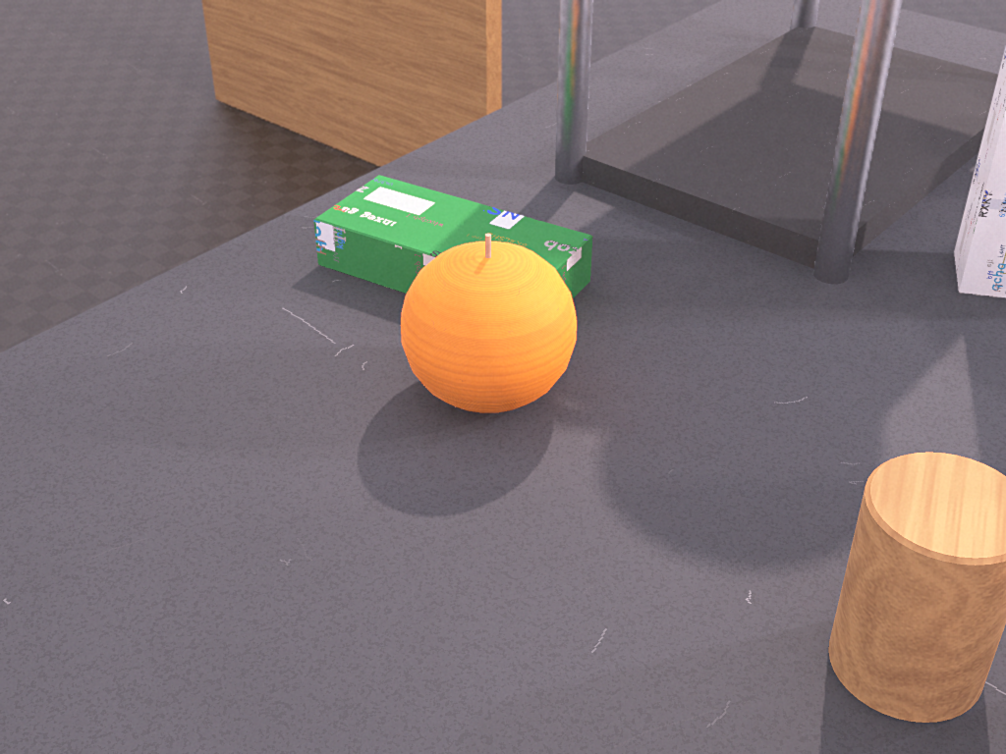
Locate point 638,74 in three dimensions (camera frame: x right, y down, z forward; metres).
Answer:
(0.091, -0.205, 0.836)

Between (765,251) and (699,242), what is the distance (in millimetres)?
35

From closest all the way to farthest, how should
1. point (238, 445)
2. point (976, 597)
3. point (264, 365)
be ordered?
point (976, 597)
point (238, 445)
point (264, 365)

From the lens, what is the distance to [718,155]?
27.51 inches

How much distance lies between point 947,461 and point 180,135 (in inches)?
92.26

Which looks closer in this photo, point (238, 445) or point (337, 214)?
point (238, 445)

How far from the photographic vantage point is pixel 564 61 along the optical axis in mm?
665

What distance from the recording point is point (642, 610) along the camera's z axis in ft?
1.446

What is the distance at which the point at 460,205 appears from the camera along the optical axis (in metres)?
0.627

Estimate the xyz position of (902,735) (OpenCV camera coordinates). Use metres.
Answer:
(0.128, 0.115, 0.397)

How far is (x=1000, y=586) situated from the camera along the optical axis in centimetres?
36.6

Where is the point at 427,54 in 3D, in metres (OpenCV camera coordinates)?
(-0.133, -0.571, 2.189)

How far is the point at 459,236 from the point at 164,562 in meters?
0.224

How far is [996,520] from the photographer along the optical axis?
371 millimetres

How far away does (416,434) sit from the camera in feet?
1.710

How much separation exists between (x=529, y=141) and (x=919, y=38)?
0.332 meters

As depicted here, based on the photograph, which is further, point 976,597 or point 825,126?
point 825,126

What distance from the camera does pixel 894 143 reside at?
0.712 metres

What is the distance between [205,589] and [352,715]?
0.081 metres

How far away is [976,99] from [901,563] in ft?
1.597

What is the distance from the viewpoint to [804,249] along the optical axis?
2.066 feet

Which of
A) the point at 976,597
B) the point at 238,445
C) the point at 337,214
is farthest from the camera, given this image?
the point at 337,214
